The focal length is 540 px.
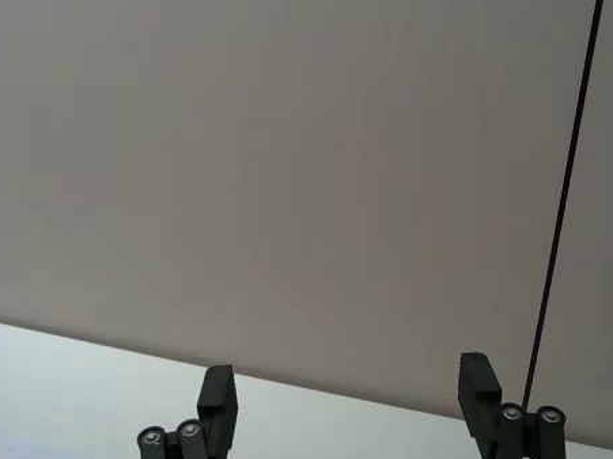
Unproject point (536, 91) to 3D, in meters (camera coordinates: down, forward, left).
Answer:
(-0.089, 0.337, -0.148)

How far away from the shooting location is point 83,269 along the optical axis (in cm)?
52.1

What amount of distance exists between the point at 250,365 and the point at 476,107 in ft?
0.971

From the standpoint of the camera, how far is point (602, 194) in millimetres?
342

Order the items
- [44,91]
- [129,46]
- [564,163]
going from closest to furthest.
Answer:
1. [564,163]
2. [129,46]
3. [44,91]

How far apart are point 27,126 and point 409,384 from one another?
40.3cm

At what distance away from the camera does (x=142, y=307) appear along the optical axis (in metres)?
0.510

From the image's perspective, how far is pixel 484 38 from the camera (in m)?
0.339

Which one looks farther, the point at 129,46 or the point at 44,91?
the point at 44,91

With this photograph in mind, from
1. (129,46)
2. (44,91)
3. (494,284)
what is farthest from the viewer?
(44,91)

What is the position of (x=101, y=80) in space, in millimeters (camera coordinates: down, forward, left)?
(-122, 447, 168)

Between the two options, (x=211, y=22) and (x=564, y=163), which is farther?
(x=211, y=22)

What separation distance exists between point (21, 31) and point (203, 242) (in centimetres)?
23.1

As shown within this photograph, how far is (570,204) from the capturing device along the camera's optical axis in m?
0.351

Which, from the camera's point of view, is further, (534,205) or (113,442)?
(113,442)

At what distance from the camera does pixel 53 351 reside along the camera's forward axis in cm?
51.9

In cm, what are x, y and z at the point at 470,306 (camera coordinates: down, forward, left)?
(5.8, 39.8, -12.5)

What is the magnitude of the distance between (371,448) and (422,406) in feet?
0.206

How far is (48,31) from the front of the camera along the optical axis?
44.9 centimetres

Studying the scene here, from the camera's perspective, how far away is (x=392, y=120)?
1.233 ft

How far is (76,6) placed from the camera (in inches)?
17.05

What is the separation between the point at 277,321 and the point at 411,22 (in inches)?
10.27

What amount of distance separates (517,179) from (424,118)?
2.98 inches
